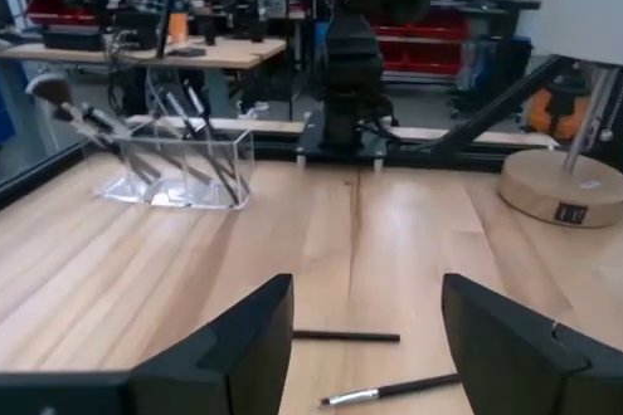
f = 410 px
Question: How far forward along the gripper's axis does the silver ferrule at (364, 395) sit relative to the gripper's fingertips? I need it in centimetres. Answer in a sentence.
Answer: Along the tool axis, the silver ferrule at (364, 395) sits beyond the tool tip by 10.6 centimetres.

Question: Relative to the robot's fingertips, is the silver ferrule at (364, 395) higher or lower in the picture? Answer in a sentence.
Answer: The silver ferrule at (364, 395) is lower in the picture.

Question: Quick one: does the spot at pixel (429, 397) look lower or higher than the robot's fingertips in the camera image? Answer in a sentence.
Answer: The spot at pixel (429, 397) is lower in the camera image.

